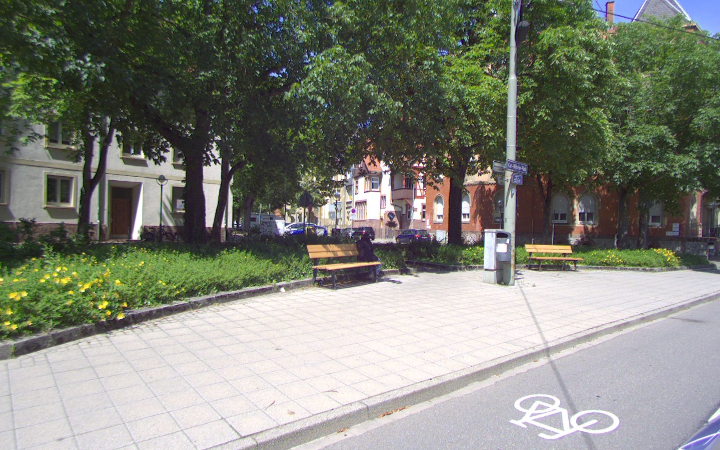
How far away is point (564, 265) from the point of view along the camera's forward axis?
1593 cm

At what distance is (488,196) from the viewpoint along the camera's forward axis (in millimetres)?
36417

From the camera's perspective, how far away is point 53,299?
4559 millimetres

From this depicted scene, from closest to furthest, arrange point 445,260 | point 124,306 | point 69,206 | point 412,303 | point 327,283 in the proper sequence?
1. point 124,306
2. point 412,303
3. point 327,283
4. point 445,260
5. point 69,206

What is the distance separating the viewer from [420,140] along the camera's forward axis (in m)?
12.9

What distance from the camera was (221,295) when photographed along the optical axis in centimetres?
677

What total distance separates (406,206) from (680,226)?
1176 inches

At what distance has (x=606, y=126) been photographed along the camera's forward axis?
66.4ft

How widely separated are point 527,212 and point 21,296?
119ft

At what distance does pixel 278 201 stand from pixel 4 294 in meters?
73.9

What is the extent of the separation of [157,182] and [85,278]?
23.2 meters

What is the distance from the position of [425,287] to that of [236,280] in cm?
408

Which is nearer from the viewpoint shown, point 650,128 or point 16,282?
point 16,282

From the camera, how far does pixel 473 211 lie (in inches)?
1468

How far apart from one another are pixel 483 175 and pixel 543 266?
21876mm

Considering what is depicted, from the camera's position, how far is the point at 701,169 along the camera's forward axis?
1868cm

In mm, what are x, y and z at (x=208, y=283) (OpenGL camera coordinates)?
(-2420, -895, -6884)

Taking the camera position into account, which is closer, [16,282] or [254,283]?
[16,282]

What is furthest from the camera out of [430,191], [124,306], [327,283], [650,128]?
[430,191]

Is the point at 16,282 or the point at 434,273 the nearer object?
the point at 16,282

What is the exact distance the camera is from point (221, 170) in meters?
24.9

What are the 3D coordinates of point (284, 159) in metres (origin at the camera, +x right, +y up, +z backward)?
(-2.74, 2.26, -15.69)

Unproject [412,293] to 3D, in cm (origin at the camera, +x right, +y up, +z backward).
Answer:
(103, -130, -863)
